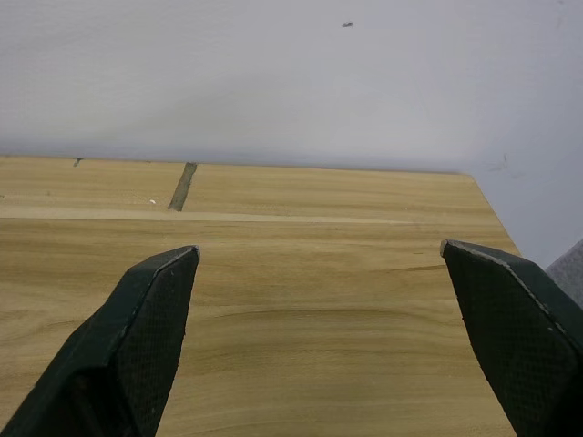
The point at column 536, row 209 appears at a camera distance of 13.9 in.
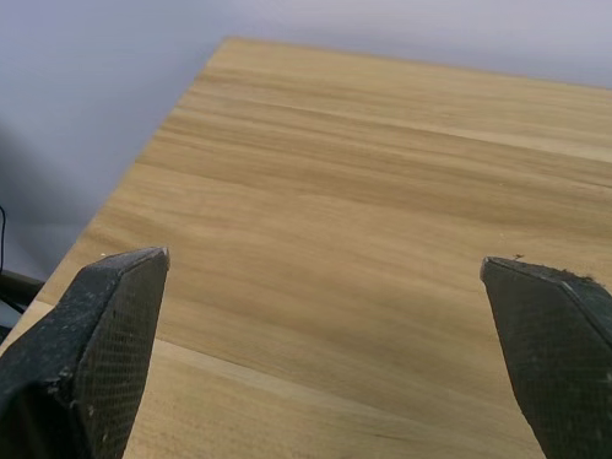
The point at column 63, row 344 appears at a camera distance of 2.5 in.
